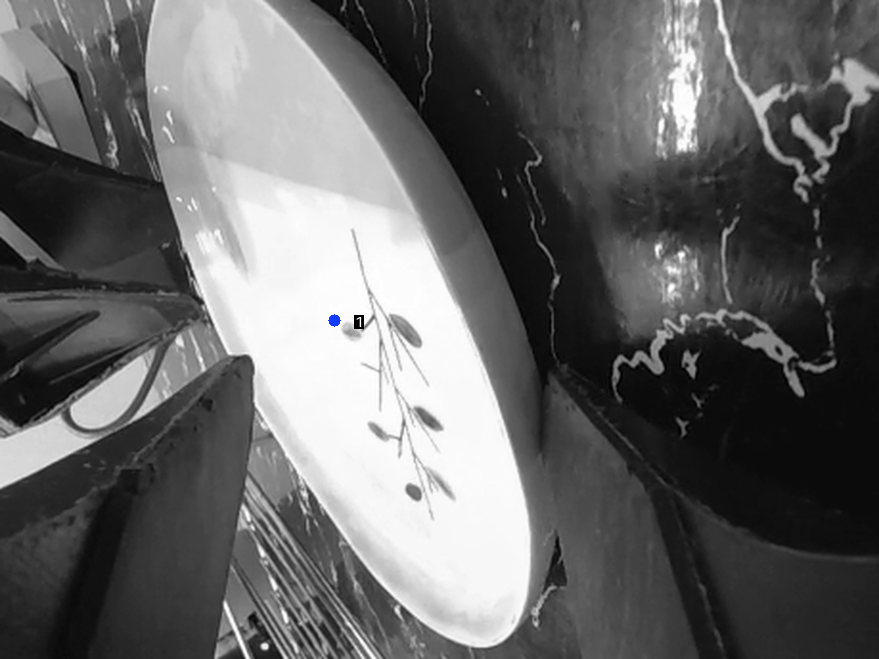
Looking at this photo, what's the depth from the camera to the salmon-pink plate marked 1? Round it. 23 centimeters
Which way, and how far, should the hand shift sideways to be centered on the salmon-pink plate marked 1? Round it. left 2 centimeters
